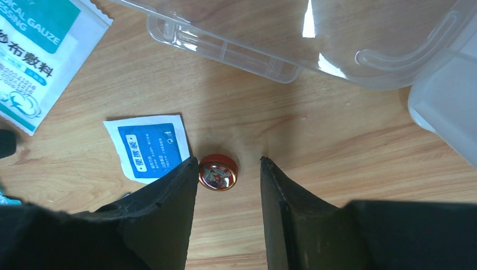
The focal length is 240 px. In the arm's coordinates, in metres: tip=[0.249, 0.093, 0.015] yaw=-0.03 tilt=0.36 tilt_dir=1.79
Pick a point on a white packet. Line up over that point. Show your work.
White packet: pixel (52, 30)
Going straight down, the gripper lands at: (226, 162)
Offset right in the picture ≈ -0.085 m
Offset up in the picture ≈ 0.076 m
Picture right, in the arm's axes = (cos(yaw), sin(yaw)) = (cos(-0.03), sin(-0.03)) = (1.000, -0.030)
Picture up, in the arm's axes = (-sin(yaw), cos(yaw)) = (0.030, 1.000)
Move = offset right × picture right + offset up × picture up = -0.085 × (1.000, -0.030) + 0.076 × (0.030, 1.000) = (-0.083, 0.079) m
New position = tip + move = (0.249, 0.093) + (-0.083, 0.079) = (0.166, 0.172) m
Length of the move = √((-0.083)² + 0.079²) = 0.115 m
Already lined up (within 0.02 m)? 0.115 ≥ 0.02, so no
